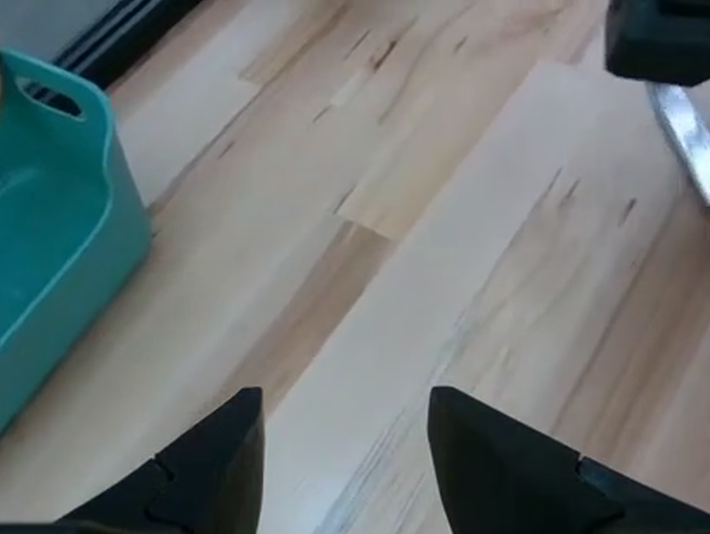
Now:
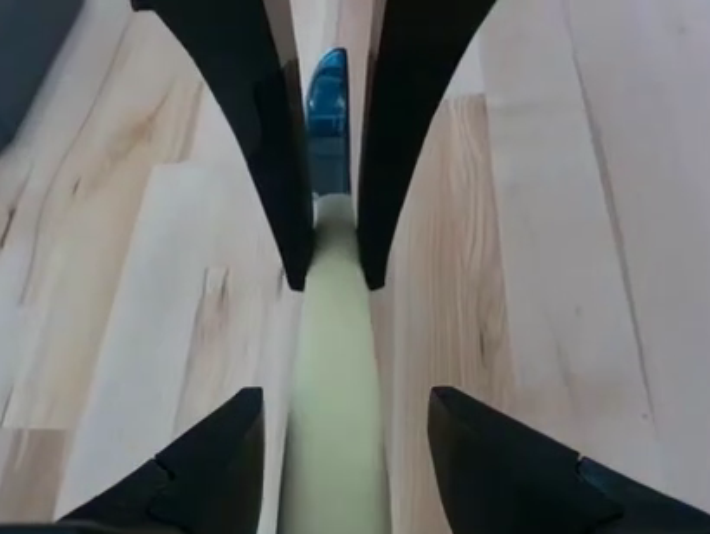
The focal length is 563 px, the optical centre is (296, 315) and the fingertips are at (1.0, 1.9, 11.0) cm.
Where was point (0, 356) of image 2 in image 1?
[351, 157]
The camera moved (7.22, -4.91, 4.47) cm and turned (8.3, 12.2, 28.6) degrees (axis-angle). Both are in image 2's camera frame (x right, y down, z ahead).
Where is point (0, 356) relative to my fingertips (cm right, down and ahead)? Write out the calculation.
In image 1: (351, 157)
Lens distortion: small
Corrected for the turn = (351, 157) rotated by (-8.3, -12.2, -28.6) degrees = (174, 260)
Disparity in x = 174 - 0 = 174 px
Pixels from centre = 174 - 296 = -122 px
Depth = (focal length * move right - pixels from centre * move ahead) / disparity = (563 * 7.22 - (-122) * 4.47) / 174 = (4064.86 - (-545.34)) / 174 = 4610.2 / 174 = 26.5 cm
Right of the camera = (x - centre x) * depth / focal length = (0 - 296) * 26.5 / 563 = -13.9 cm
Down from the camera = (y - centre y) * depth / focal length = (356 - 315) * 26.5 / 563 = 1.9 cm
Offset = (right, down, depth) - fingertips = (-13.9, 1.9, 26.5) - (1.0, 1.9, 11.0) = (-14.9, 0.0, 15.5) cm
If I closed now, would that point be between the fingertips? no
